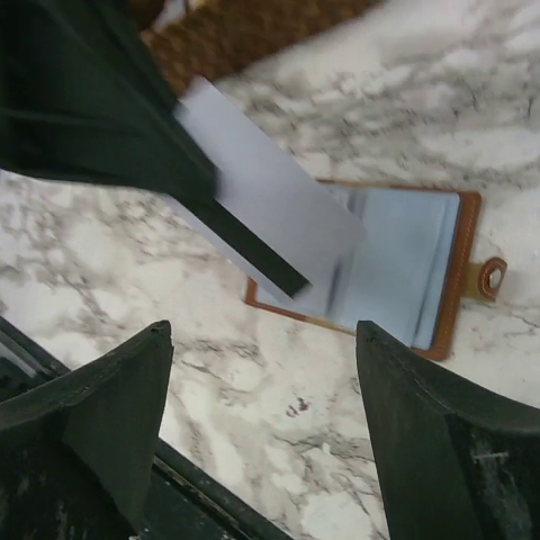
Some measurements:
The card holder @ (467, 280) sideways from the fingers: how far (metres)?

Looks like 0.118 m right.

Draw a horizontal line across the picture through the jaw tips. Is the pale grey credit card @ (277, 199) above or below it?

The pale grey credit card @ (277, 199) appears above the jaw tips in the picture.

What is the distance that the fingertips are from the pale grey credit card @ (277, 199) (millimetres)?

Something like 58 mm.

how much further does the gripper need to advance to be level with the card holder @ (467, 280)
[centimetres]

Still 8.3 cm.

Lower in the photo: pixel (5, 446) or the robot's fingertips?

In the photo, pixel (5, 446) appears lower than the robot's fingertips.

